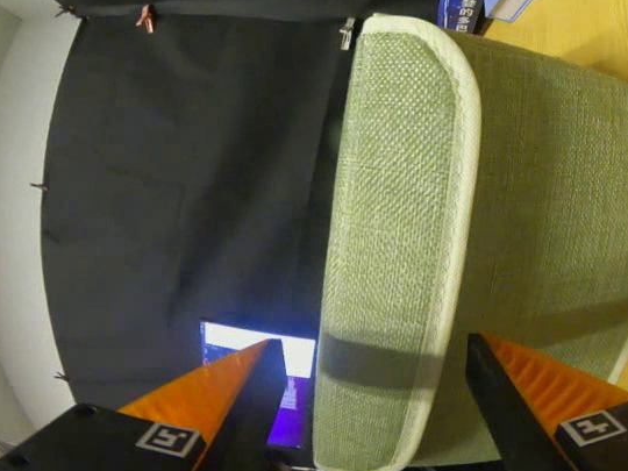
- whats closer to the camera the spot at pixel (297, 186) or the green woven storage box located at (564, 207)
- the green woven storage box located at (564, 207)
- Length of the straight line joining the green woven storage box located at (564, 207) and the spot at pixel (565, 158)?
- roughly 2.7 cm
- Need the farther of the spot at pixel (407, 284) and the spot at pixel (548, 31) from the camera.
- the spot at pixel (548, 31)
